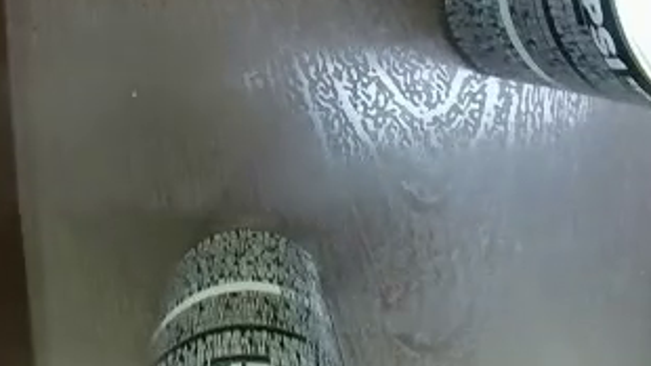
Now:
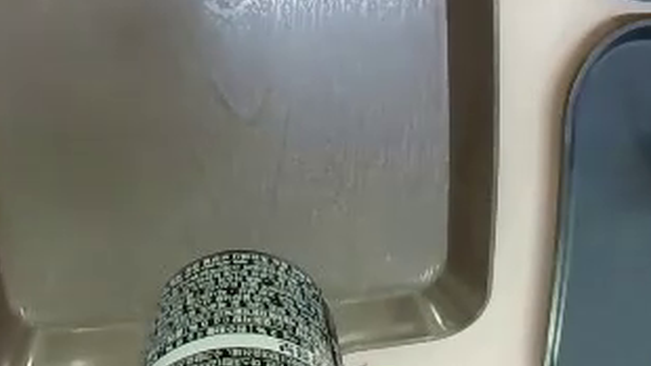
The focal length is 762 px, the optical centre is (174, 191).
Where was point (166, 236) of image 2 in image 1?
out of view
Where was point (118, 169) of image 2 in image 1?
out of view
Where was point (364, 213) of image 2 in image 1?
out of view
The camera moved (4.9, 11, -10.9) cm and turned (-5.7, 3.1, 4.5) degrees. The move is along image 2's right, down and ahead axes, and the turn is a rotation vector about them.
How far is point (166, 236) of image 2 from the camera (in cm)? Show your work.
Match in image 1: out of view, so can't triangulate
Estimated depth ≈ 40.7 cm
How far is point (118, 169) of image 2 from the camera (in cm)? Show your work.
Match in image 1: out of view, so can't triangulate
Estimated depth ≈ 39.5 cm
